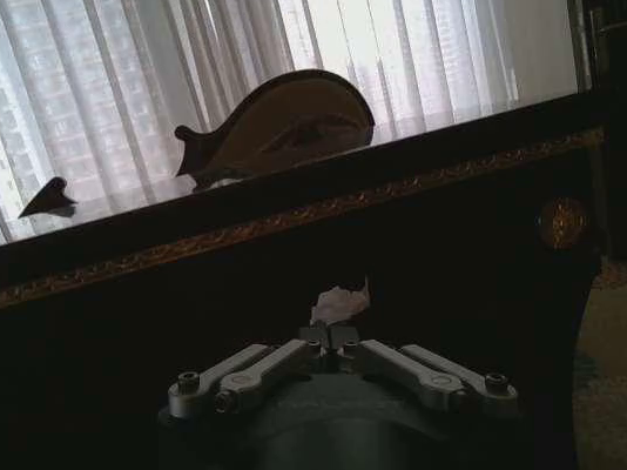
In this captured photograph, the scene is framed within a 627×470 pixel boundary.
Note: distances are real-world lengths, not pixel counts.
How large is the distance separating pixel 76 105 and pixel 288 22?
96.3 cm

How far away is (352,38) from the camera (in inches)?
81.95

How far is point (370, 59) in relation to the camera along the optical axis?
6.953 ft

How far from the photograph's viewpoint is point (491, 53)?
2236 mm

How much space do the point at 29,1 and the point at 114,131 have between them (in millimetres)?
577

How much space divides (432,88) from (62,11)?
5.421 feet

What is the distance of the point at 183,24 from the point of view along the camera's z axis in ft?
6.157

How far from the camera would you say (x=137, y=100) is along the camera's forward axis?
1896mm

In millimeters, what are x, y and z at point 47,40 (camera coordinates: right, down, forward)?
(-1066, -780, 1788)

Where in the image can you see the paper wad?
[337,303]

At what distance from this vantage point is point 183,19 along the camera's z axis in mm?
1872

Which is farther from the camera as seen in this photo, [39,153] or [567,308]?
[39,153]

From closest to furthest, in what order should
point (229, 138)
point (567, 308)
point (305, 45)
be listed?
point (567, 308) < point (229, 138) < point (305, 45)

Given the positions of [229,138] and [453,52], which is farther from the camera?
[453,52]

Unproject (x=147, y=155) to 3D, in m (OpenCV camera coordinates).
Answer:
(-0.711, -0.341, 1.942)

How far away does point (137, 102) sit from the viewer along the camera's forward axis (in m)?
1.898

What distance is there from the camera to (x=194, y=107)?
76.36 inches
